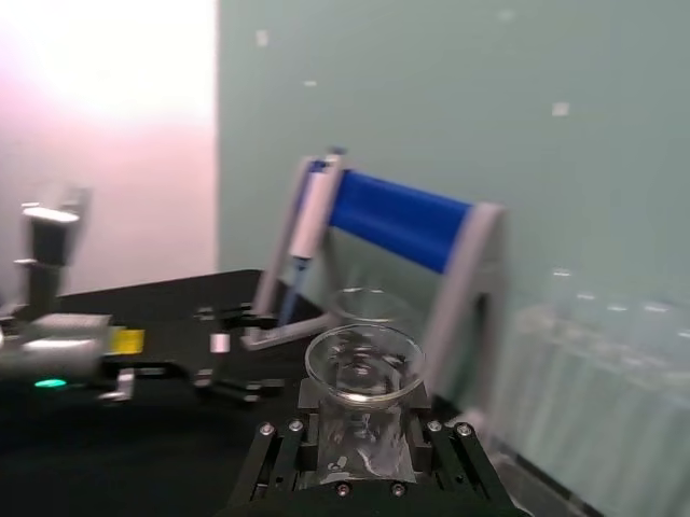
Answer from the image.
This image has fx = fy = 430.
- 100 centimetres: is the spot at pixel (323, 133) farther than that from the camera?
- No.
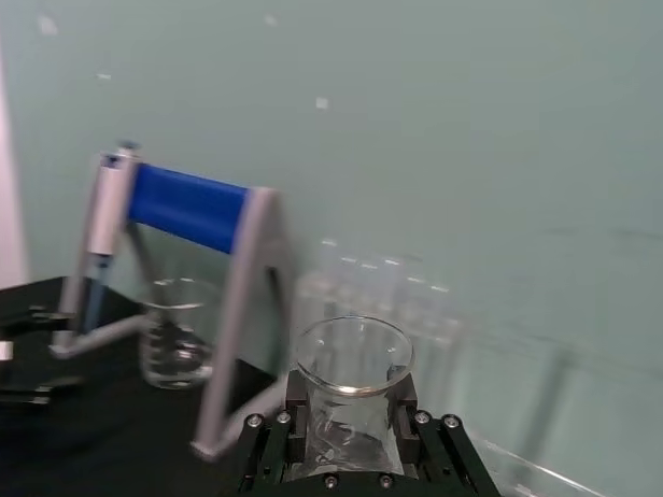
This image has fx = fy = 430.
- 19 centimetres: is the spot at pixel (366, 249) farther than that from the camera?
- Yes.
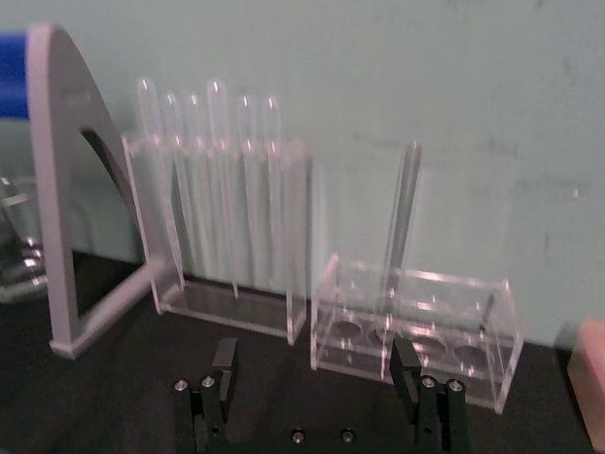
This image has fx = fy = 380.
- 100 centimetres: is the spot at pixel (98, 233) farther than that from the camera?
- No.
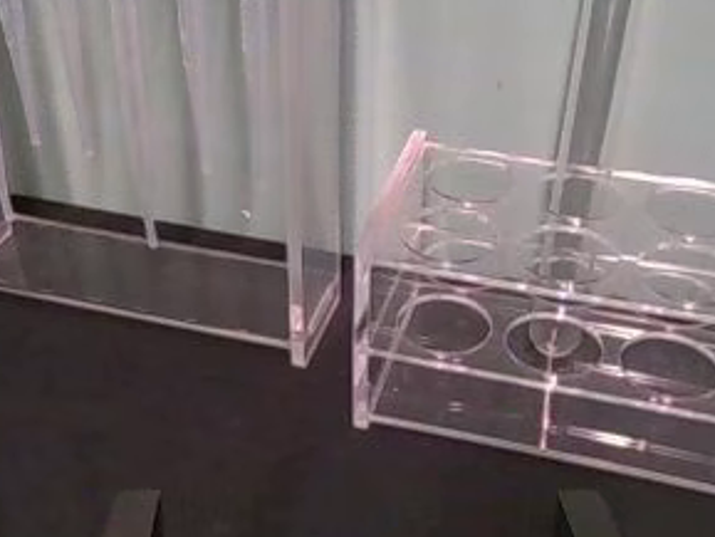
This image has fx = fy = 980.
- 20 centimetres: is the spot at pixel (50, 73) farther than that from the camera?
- Yes.
